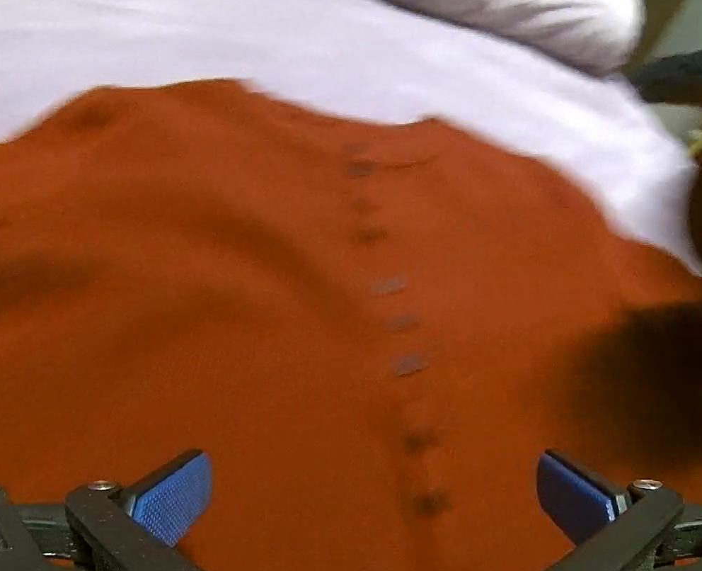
### What's the distance from my viewpoint to the point at (404, 292) (cm)? Answer in a sentence.
The depth is 27.6 centimeters.

### the depth at the point at (60, 0) (cm)? Tell me briefly.
Close to 44.7 centimeters.

### How far back from the lens is the point at (523, 427) (cm)? Tell me briefly.
24.0 centimeters.

### what is distance of the point at (478, 447) to the camera
Report lengths in cm. Answer in a sentence.
That's 22.6 centimeters.

### What's the distance from my viewpoint to the point at (567, 200) (cm)? Answer in a sentence.
It's 38.6 centimeters away.

### What's the distance from my viewpoint to the point at (691, 20) (cm)? Tell me briefly.
222.8 centimeters from the camera.

### For this image, determine the depth of the point at (564, 513). Report lengths in cm. Tell me briefly.
Estimated at 10.8 centimeters.

### So how far is the point at (564, 513) from the point at (60, 0) (cm)? Tell me briefly.
About 61.7 centimeters, straight-line.

